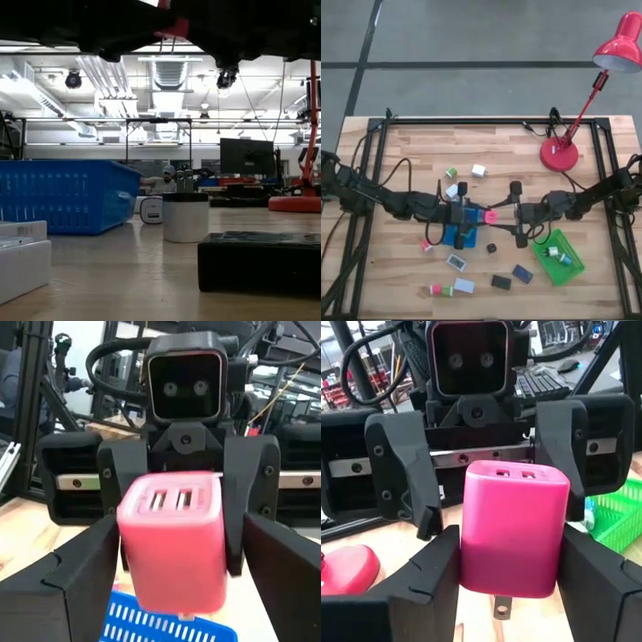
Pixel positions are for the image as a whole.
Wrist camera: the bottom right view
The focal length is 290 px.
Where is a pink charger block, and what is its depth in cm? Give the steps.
Pixel: (514, 528)
Endpoints: (505, 597), (519, 463)
Size in pixels = √((519 − 505)² + (597 − 463)²) = 135 px
Real size ≈ 4.4 cm
Distance = focal length × real size / size in pixels = 290 × 4.4 / 135 = 9.5 cm
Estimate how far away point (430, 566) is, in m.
0.071
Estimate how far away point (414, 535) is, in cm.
52.2
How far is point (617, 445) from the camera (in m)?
0.171
